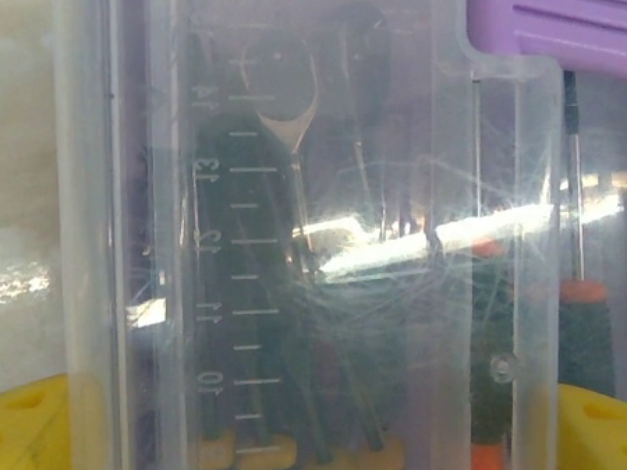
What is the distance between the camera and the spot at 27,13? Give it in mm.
That's 176 millimetres.
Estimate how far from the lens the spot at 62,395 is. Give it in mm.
It's roughly 87 millimetres from the lens.
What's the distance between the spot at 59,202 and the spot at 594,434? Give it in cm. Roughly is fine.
The distance is about 17 centimetres.
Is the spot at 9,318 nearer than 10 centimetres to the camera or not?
nope
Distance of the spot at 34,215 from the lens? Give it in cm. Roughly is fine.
About 18 centimetres.
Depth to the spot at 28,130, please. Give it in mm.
About 179 millimetres.
